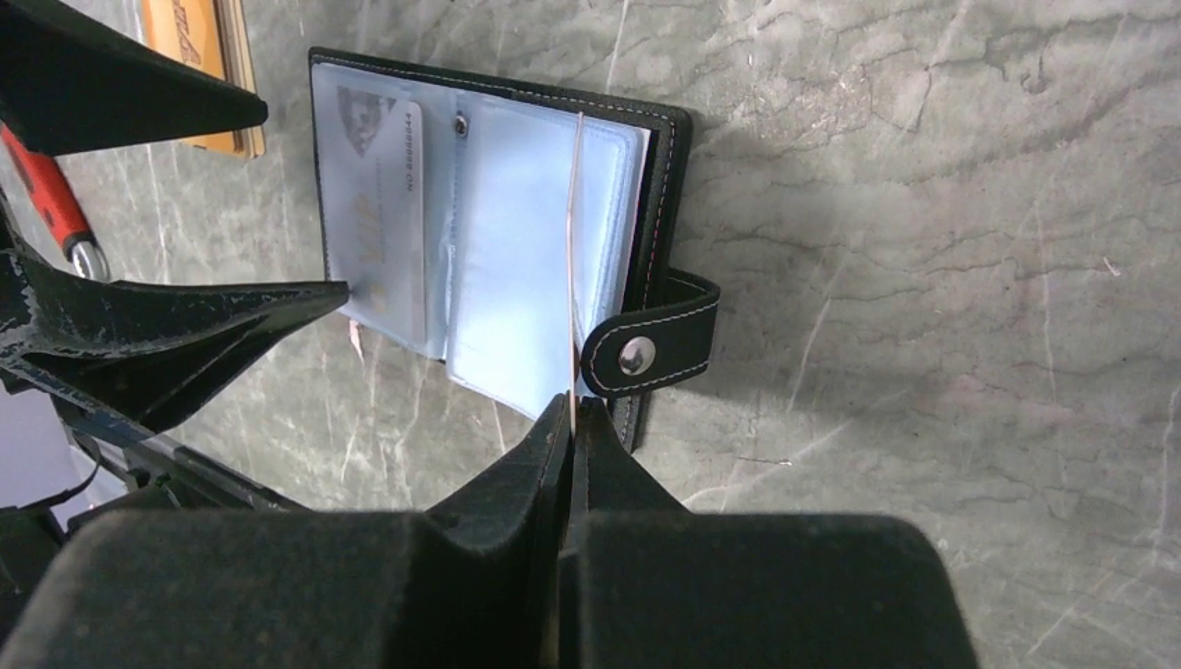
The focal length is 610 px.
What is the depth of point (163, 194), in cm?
33.9
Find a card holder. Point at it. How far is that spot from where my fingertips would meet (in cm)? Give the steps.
Where the fingertips would meet: at (578, 407), depth ≈ 14.9 cm
Card holder: at (497, 121), depth ≈ 16.9 cm
Ahead = object depth − fingertip depth = 16.9 − 14.9 = 2.0 cm
Right of the fingertips ≈ -2.3 cm
Down from the fingertips ≈ -7.7 cm
Straight-line distance = √(ahead² + right² + down²) = √(2.0² + (-2.3)² + (-7.7)²) = 8.3 cm
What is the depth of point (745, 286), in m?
0.15
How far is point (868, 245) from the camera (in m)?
0.14
